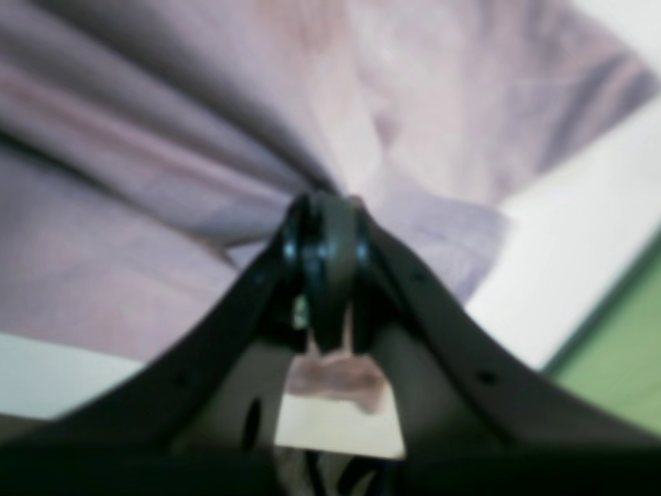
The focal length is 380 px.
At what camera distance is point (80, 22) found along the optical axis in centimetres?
9.4

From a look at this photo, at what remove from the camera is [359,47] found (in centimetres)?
12.5

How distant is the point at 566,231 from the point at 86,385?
0.776 ft

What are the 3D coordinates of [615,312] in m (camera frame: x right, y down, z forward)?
(0.190, 0.043, 0.245)

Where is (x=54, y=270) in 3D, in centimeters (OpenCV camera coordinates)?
(-9.3, 0.8, 12.9)

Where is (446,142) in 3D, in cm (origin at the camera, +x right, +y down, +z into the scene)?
(4.7, -4.3, 15.2)

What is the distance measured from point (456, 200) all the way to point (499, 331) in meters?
0.096

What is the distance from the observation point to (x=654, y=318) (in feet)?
0.865

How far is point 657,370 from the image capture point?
0.988ft

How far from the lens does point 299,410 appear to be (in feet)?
0.646

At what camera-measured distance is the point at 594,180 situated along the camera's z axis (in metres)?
0.187

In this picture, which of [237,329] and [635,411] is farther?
[635,411]

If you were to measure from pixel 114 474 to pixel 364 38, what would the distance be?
13.2 centimetres

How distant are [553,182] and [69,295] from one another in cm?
21.1

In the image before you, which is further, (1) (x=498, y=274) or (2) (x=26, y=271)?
(1) (x=498, y=274)

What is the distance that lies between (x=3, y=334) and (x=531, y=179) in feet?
0.729

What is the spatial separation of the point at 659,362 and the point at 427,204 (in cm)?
28.5

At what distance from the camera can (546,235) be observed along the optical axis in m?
0.194

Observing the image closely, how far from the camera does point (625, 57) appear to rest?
159 mm

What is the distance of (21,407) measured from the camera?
0.491 ft

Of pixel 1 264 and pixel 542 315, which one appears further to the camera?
pixel 542 315

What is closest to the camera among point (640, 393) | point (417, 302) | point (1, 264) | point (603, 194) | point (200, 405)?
point (200, 405)

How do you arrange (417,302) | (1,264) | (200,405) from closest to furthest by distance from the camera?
1. (200,405)
2. (417,302)
3. (1,264)
